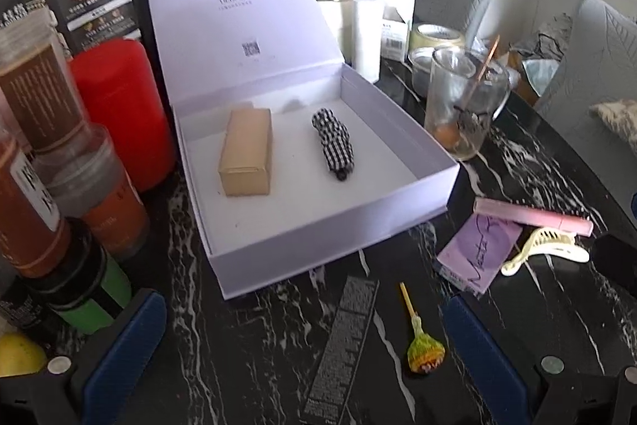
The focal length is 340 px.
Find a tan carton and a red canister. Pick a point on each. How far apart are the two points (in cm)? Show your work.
Tan carton: pixel (246, 153), depth ≈ 32.3 cm
Red canister: pixel (121, 111), depth ≈ 27.7 cm
Offset across the image ≈ 11.9 cm
Depth offset = 32.3 − 27.7 = 4.6 cm
Straight-line distance = √(offset across the image² + depth offset²) = √(11.9² + 4.6²) = 12.8 cm
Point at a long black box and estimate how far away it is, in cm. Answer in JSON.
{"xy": [342, 353], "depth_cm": 21.1}
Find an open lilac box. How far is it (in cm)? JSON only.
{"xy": [332, 228], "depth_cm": 25.6}
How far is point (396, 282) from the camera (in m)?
0.268
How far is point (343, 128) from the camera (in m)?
0.370
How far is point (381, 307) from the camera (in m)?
0.253
